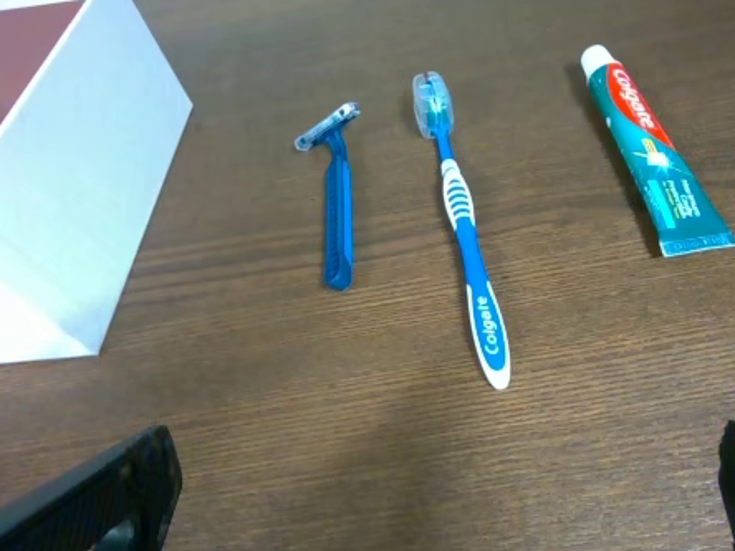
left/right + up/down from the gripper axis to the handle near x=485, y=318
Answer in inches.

The gripper should go 0.8 in right and 1.9 in down.

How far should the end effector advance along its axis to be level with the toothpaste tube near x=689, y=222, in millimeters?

Roughly 158 mm ahead of the tips.

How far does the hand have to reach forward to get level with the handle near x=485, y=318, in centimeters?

12.8 cm or so.

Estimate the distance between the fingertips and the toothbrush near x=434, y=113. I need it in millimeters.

240 mm in a straight line.

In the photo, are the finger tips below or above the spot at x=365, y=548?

The finger tips appear above the spot at x=365, y=548 in the photo.

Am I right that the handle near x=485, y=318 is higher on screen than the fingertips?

Yes.

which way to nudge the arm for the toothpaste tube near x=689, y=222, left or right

Right for the toothpaste tube near x=689, y=222.

